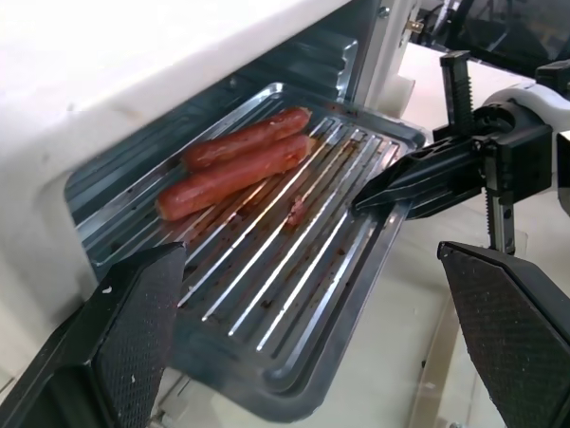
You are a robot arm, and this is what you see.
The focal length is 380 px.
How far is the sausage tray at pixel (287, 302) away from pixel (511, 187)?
Going straight from the sausage tray at pixel (287, 302) to pixel (511, 187) covers 12.8 cm.
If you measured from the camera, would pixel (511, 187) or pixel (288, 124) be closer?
Of pixel (511, 187) and pixel (288, 124), the one in front from the camera's view is pixel (511, 187).
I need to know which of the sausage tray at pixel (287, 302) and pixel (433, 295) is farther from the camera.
In this photo, of the sausage tray at pixel (287, 302) and pixel (433, 295), the more distant one is pixel (433, 295).
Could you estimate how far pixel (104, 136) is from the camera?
Pixel (104, 136) lies at roughly 7.2 cm from the camera.
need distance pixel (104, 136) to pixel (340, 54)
Measured point to point, pixel (104, 136) and pixel (340, 54) are 24.8 cm apart.
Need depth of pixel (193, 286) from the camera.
Pixel (193, 286) sits 18.0 cm from the camera.
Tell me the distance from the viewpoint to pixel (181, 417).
From the viewpoint of this photo, pixel (181, 417) is 19.5 cm away.
